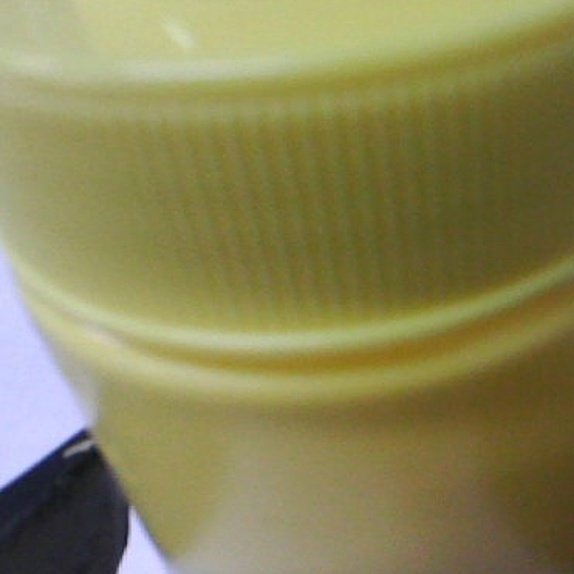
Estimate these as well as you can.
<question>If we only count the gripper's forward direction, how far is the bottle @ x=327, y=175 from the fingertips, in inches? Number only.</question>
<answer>2.8</answer>
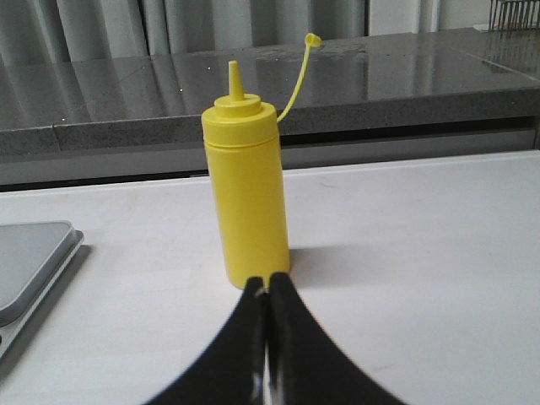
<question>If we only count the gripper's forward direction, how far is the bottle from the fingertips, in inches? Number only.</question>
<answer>8.7</answer>
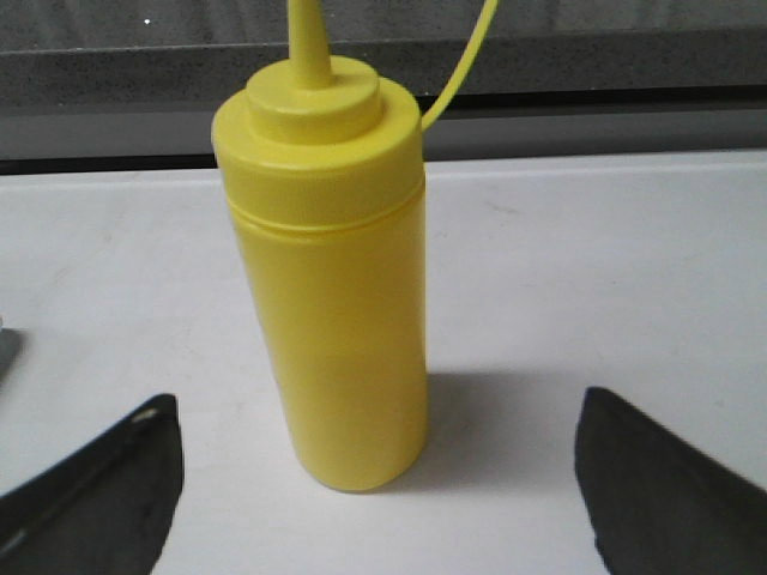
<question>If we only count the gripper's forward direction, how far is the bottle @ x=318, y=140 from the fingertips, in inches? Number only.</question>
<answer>2.8</answer>
